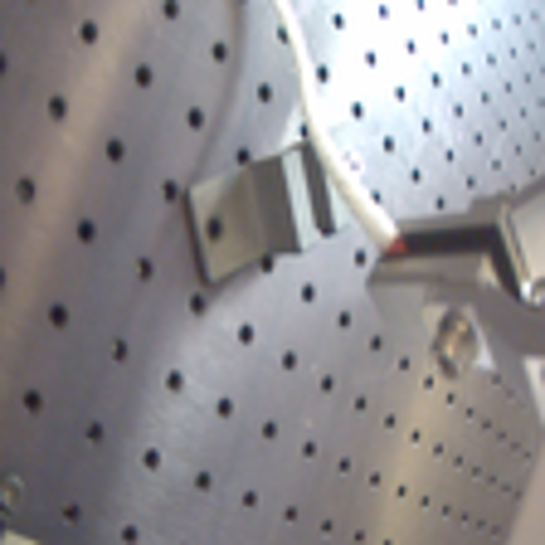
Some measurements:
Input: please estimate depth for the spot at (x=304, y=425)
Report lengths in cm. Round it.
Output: Its depth is about 23 cm.
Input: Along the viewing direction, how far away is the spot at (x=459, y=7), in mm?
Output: Approximately 301 mm.
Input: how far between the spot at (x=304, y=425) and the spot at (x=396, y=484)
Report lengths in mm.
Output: 76 mm
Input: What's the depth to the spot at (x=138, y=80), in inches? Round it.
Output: About 8 in from the camera.
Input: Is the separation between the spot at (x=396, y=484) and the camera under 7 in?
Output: No
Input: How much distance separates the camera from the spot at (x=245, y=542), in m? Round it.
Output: Looks like 0.21 m.
